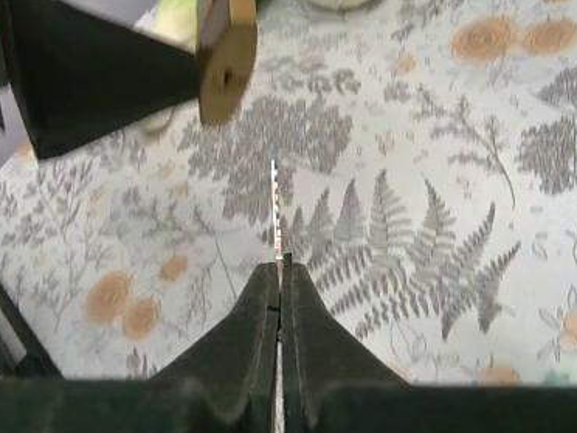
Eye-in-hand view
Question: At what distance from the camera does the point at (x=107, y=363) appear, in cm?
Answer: The point at (x=107, y=363) sits about 38.9 cm away.

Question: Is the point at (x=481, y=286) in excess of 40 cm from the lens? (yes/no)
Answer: no

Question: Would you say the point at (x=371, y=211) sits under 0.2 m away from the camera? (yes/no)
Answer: no

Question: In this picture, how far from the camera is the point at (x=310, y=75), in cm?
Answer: It's roughly 44.6 cm from the lens.

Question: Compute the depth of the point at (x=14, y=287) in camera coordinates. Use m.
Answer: About 0.480 m from the camera.

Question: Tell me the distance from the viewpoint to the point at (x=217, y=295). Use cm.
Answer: 37.6 cm, roughly.

